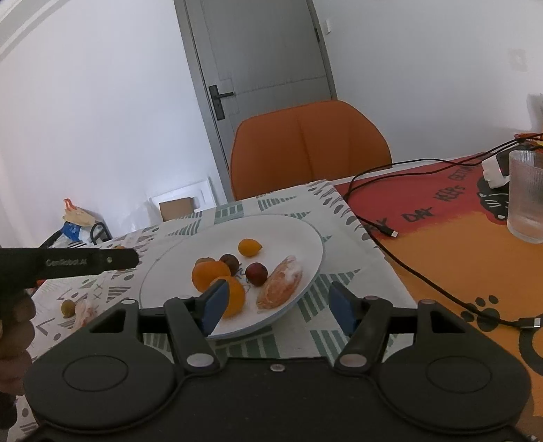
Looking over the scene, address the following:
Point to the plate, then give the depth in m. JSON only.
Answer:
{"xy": [298, 237], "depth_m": 0.295}

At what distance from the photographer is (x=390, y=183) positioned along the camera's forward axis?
45.2 centimetres

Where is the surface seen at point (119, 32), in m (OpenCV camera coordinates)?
(-1.060, -1.300, 1.215)

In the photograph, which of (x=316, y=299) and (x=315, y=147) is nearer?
(x=316, y=299)

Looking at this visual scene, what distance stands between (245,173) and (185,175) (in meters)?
1.11

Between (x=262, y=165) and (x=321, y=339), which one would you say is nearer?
(x=321, y=339)

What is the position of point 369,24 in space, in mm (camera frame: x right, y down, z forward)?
(425, -865, 849)

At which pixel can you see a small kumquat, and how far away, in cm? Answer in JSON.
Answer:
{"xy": [250, 247], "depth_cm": 31.8}

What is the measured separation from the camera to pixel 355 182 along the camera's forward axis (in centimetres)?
49.8

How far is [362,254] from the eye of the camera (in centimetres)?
26.3

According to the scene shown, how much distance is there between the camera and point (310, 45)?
4.619 feet

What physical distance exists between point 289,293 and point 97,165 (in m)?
1.92

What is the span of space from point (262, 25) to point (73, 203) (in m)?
1.91

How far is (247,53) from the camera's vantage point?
1399 mm

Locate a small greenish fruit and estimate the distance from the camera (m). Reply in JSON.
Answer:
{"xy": [68, 307], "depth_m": 0.290}

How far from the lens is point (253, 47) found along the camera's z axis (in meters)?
1.39

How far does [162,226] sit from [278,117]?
0.48 m

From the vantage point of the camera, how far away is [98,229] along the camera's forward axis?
1.63 m

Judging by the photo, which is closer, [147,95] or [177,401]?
[177,401]

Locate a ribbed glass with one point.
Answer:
(530,195)

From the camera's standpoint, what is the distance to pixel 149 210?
1.59 metres
